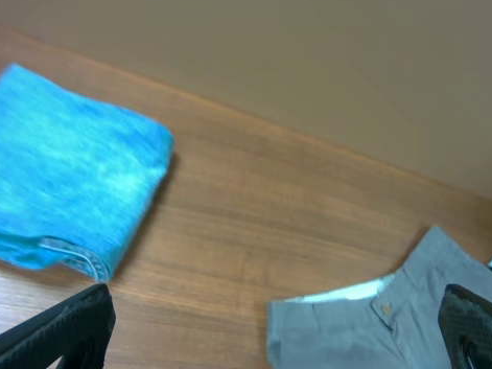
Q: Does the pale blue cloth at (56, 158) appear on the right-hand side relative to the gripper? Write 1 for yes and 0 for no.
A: 0
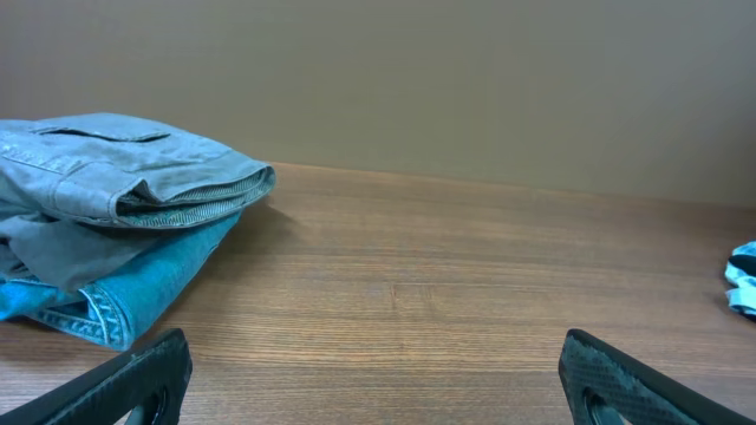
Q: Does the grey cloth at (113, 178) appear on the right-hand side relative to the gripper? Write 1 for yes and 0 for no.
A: 0
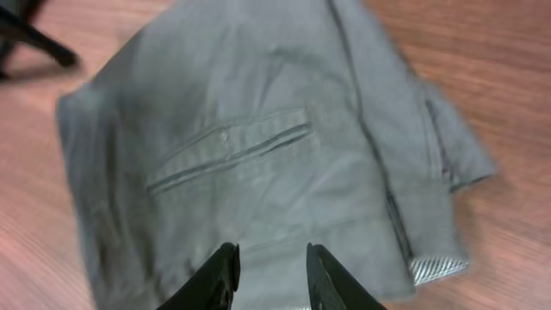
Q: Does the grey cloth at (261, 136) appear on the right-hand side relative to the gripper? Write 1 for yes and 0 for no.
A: 0
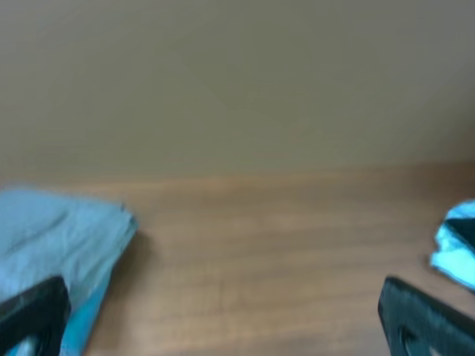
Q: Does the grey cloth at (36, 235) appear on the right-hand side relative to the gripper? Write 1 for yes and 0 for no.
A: 0
